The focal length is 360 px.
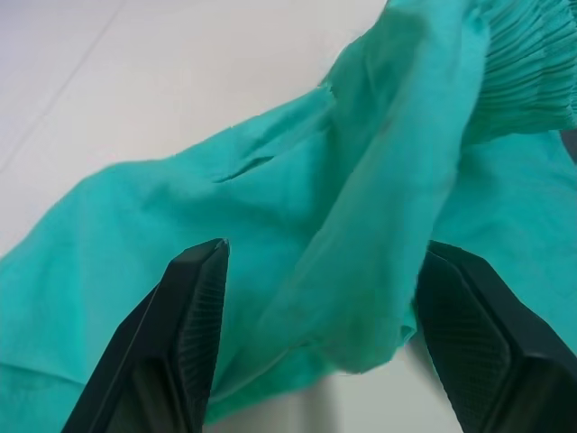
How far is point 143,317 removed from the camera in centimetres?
6.6

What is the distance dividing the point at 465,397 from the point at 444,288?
22mm

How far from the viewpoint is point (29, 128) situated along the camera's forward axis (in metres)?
0.277

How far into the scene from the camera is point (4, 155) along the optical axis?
0.258 m

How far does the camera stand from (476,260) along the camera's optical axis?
0.247 ft

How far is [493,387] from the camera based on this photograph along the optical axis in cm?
6.2

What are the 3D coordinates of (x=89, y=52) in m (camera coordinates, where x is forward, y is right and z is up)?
(0.341, -0.193, 0.162)

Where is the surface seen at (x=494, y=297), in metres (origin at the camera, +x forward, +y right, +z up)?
(0.066, 0.039, -0.015)

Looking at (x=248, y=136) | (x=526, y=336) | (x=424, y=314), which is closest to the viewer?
(x=526, y=336)

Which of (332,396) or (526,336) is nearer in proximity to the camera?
(526,336)

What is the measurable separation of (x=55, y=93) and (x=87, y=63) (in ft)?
0.154

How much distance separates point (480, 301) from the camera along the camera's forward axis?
0.066 metres

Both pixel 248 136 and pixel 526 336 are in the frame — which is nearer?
pixel 526 336

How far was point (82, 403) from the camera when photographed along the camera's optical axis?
0.185 feet

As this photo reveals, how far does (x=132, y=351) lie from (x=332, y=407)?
8.6cm

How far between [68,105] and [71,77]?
0.144ft

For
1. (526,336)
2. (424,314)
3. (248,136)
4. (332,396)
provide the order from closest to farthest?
(526,336)
(424,314)
(332,396)
(248,136)

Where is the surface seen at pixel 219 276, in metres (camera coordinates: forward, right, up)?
(0.089, -0.017, -0.014)

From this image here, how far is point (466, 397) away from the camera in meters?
0.070

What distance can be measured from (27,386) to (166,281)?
109 millimetres

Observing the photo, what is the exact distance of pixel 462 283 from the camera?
0.070m
